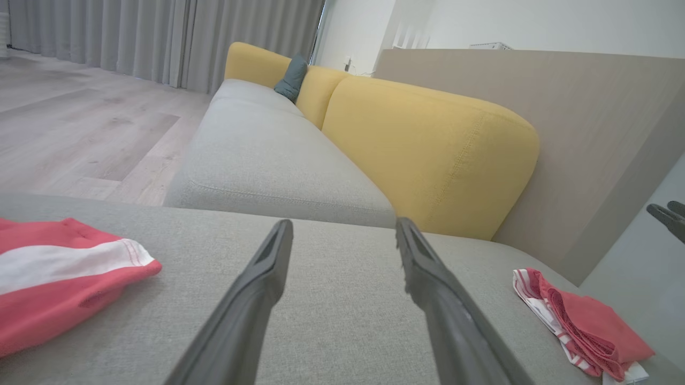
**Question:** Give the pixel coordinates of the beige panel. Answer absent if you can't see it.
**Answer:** column 589, row 133

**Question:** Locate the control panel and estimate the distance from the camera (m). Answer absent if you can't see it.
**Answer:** absent

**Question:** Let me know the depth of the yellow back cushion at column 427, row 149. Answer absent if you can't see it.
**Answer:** 0.72 m.

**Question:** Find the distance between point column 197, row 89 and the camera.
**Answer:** 3.12 m.

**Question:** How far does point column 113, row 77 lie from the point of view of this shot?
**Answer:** 2.53 m.

